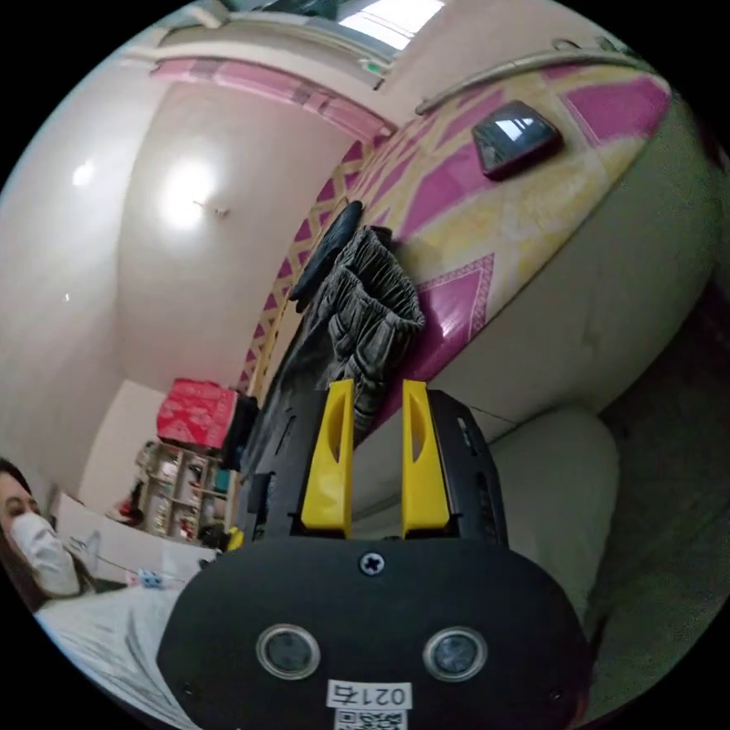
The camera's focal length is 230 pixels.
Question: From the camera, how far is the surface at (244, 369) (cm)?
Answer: 263.3

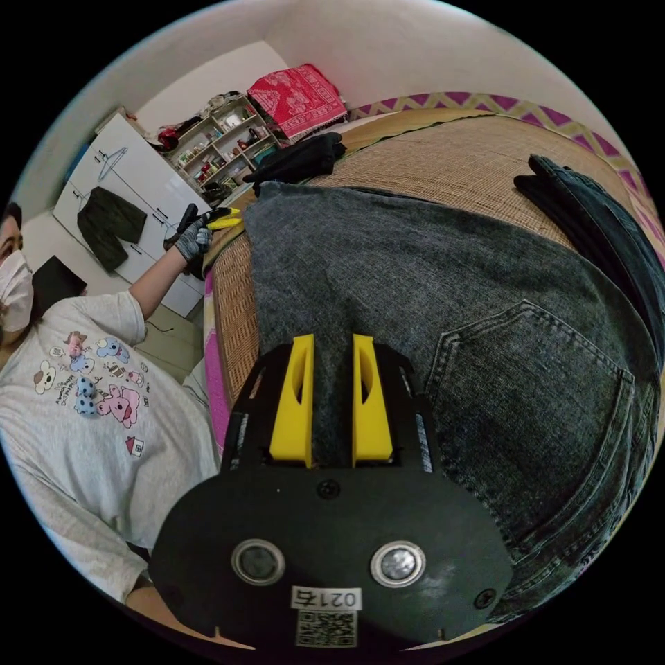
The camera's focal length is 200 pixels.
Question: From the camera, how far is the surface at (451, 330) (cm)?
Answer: 13.1

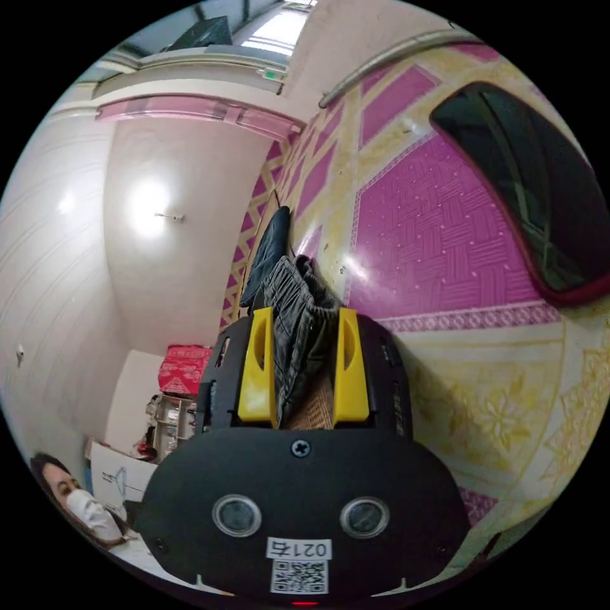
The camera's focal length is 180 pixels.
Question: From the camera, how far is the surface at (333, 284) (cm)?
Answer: 20.5

